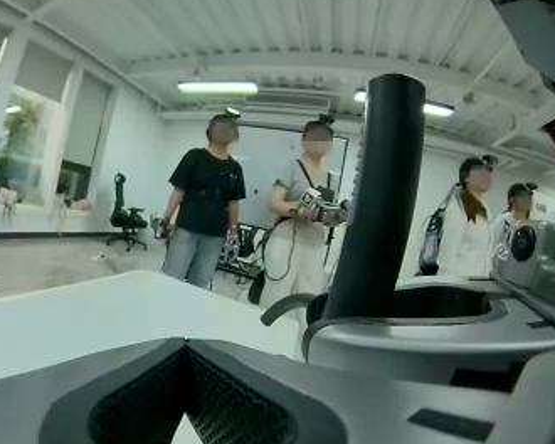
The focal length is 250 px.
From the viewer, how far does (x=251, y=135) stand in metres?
2.212

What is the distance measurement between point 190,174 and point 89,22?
8.604ft

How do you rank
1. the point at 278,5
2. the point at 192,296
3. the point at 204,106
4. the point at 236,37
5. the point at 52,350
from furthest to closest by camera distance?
the point at 204,106, the point at 236,37, the point at 278,5, the point at 192,296, the point at 52,350

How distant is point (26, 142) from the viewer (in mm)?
1972

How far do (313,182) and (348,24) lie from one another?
6.074ft

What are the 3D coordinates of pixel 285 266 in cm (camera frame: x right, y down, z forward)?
(5.0, 26.1, 153.8)

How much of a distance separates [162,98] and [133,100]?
21.69 inches

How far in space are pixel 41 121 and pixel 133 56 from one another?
64.37 inches

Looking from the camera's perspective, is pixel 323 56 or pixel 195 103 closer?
pixel 323 56

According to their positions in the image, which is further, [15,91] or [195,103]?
[195,103]

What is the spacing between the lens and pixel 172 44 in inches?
102.87

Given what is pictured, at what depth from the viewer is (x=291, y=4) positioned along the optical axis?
6.505 feet

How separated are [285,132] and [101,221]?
3193 mm

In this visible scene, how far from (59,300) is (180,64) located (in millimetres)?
3362

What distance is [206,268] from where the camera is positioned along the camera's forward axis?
1586 millimetres

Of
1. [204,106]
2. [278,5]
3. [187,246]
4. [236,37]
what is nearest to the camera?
[187,246]

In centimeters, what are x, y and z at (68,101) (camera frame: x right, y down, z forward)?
(-259.9, -164.2, 233.3)

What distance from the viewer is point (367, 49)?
251.5 cm

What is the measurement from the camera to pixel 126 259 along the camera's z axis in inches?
108.28

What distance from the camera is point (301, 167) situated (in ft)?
4.985

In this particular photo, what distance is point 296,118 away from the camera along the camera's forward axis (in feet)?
12.587

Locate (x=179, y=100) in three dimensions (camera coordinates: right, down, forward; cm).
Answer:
(-165.9, -225.9, 409.1)

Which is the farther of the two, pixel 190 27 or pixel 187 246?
pixel 190 27
